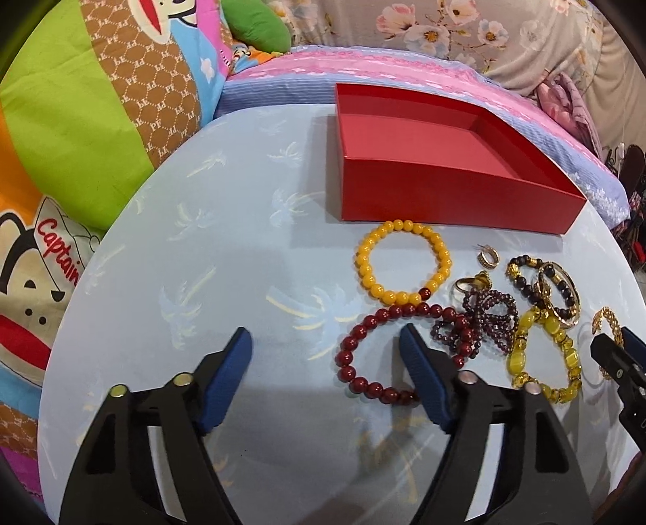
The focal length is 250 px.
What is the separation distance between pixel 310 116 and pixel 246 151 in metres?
0.128

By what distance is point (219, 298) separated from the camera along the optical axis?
133 mm

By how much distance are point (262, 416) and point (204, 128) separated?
0.386 meters

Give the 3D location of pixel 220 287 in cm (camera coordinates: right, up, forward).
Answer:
(-6.0, -1.5, 13.8)

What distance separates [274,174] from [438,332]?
180 millimetres

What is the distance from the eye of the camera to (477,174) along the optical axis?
126mm

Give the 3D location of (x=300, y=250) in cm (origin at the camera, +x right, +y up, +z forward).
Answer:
(-1.4, 0.8, 15.5)

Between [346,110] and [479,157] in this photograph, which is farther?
[346,110]

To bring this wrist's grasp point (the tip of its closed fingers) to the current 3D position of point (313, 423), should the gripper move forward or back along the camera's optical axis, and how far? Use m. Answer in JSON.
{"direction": "back", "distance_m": 0.037}

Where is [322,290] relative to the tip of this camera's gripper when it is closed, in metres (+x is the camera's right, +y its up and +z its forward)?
(0.000, 0.019, 0.006)

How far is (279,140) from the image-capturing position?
25.7 centimetres

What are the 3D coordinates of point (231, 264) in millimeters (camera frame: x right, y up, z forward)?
(-57, -1, 147)

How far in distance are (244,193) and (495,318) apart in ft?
0.663

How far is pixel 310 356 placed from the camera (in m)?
0.114

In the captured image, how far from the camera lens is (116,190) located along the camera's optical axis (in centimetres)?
19.2

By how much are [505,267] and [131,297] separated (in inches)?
10.29

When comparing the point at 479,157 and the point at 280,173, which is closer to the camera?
the point at 280,173

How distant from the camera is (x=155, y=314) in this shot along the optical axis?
12.4 cm

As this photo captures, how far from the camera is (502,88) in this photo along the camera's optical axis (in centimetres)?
71.7

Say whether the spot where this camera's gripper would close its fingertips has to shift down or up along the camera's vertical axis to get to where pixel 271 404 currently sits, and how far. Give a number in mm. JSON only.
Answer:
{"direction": "down", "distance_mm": 30}

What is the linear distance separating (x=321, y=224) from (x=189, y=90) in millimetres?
318

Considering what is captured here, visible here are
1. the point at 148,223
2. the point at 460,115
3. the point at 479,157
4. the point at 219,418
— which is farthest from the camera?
the point at 460,115

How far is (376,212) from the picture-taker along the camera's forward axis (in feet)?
0.524

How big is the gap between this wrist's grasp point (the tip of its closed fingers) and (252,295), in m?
0.043

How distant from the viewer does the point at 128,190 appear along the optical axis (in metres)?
0.208

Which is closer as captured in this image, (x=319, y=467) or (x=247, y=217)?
(x=319, y=467)

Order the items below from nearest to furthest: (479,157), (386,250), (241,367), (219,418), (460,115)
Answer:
(219,418) → (241,367) → (386,250) → (479,157) → (460,115)
